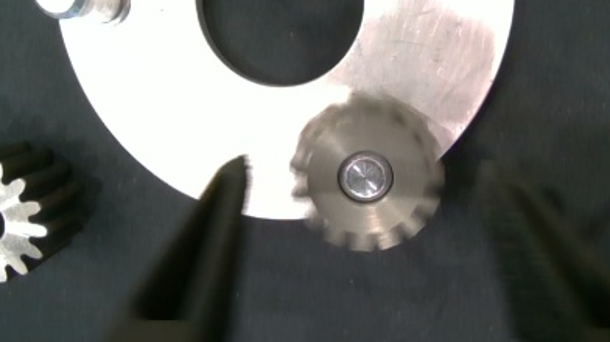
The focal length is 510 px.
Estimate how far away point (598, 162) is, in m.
0.167
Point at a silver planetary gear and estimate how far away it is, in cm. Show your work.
Pixel: (366, 167)
Endpoints: (332, 106), (402, 239)
Apparent size = sqrt((402 - 332)**2 + (239 - 106)**2) = 150 px
Real size ~ 4.0 cm
Depth = focal length * real size / apparent size = 510 * 4.0 / 150 = 13.6 cm
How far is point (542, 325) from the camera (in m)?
0.090
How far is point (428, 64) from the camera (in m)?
0.154
